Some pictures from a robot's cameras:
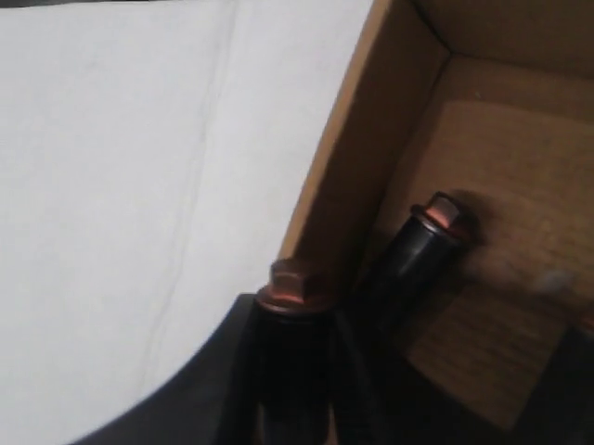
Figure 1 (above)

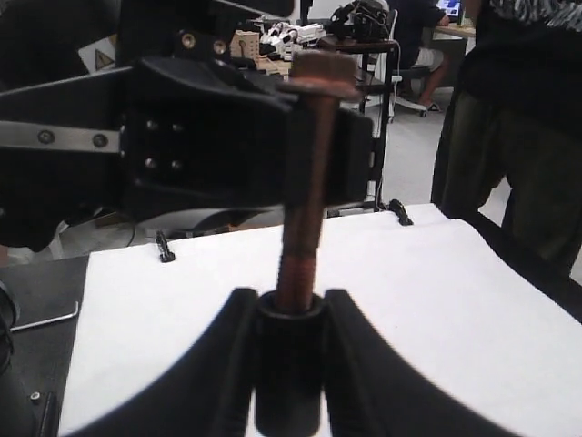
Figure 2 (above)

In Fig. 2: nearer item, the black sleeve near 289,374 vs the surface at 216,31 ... black sleeve near 289,374
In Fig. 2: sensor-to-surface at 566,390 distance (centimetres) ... 46.0
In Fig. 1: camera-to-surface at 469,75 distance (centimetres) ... 14.8
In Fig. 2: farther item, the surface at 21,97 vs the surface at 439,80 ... surface at 439,80
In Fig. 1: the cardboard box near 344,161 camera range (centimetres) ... 13.4
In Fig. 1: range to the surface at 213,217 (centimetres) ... 20.1
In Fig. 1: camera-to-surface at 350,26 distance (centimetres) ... 17.6
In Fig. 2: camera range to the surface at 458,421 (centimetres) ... 6.4
